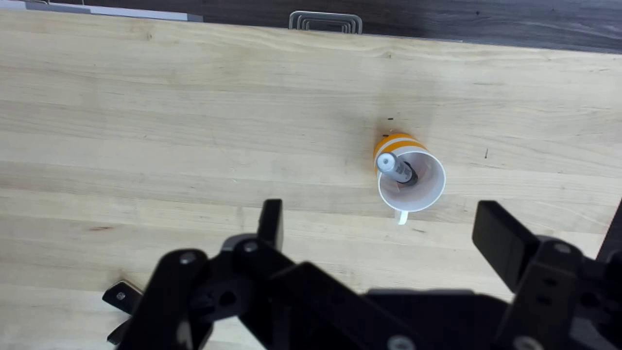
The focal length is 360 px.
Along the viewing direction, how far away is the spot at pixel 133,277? around 55.1 cm
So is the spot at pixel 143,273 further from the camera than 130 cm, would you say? no
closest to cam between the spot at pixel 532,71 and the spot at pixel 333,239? the spot at pixel 532,71
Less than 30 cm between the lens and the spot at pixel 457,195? no
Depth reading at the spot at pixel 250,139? around 46.2 cm
